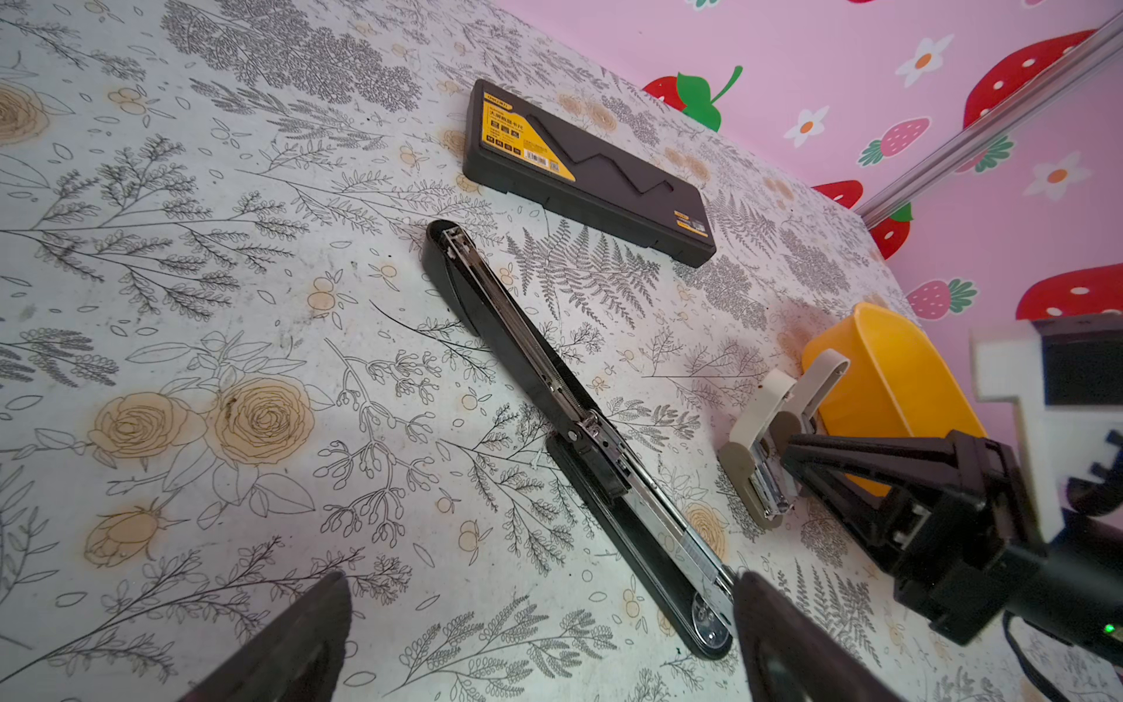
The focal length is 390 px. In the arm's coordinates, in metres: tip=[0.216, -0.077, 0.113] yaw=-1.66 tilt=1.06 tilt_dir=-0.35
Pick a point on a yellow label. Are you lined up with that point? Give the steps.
Yellow label: at (509, 133)
Going straight down, the gripper lands at: (440, 606)
Gap right in the image ≈ 0.006 m
Gap up in the image ≈ 0.300 m
Image right, in the arm's axes = (cos(yaw), sin(yaw)) = (cos(-1.66), sin(-1.66)) = (-0.089, -0.996)
Image up, in the arm's axes = (-sin(yaw), cos(yaw)) = (0.996, -0.089)
Move = gap right × image right + gap up × image up = 0.006 × (-0.089, -0.996) + 0.300 × (0.996, -0.089) = (0.298, -0.033) m
New position = tip + move = (0.216, -0.077) + (0.298, -0.033) = (0.514, -0.110) m
Distance to move = √(0.298² + (-0.033)²) = 0.300 m
Lined up (within 0.02 m)? 0.300 ≥ 0.02, so no
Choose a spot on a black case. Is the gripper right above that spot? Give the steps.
Black case: at (622, 196)
Going straight down, the gripper lands at: (440, 606)
Gap right in the image ≈ 0.114 m
Gap up in the image ≈ 0.293 m
Image right, in the arm's axes = (cos(yaw), sin(yaw)) = (cos(-1.66), sin(-1.66)) = (-0.089, -0.996)
Image up, in the arm's axes = (-sin(yaw), cos(yaw)) = (0.996, -0.089)
Move = gap right × image right + gap up × image up = 0.114 × (-0.089, -0.996) + 0.293 × (0.996, -0.089) = (0.282, -0.140) m
New position = tip + move = (0.216, -0.077) + (0.282, -0.140) = (0.498, -0.217) m
Distance to move = √(0.282² + (-0.140)²) = 0.315 m
Lined up (within 0.02 m)? 0.315 ≥ 0.02, so no
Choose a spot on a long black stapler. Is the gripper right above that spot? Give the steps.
Long black stapler: at (680, 568)
Going straight down, the gripper lands at: (440, 606)
Gap right in the image ≈ 0.126 m
Gap up in the image ≈ 0.016 m
Image right, in the arm's axes = (cos(yaw), sin(yaw)) = (cos(-1.66), sin(-1.66)) = (-0.089, -0.996)
Image up, in the arm's axes = (-sin(yaw), cos(yaw)) = (0.996, -0.089)
Move = gap right × image right + gap up × image up = 0.126 × (-0.089, -0.996) + 0.016 × (0.996, -0.089) = (0.005, -0.127) m
New position = tip + move = (0.216, -0.077) + (0.005, -0.127) = (0.221, -0.204) m
Distance to move = √(0.005² + (-0.127)²) = 0.127 m
Lined up (within 0.02 m)? 0.127 ≥ 0.02, so no
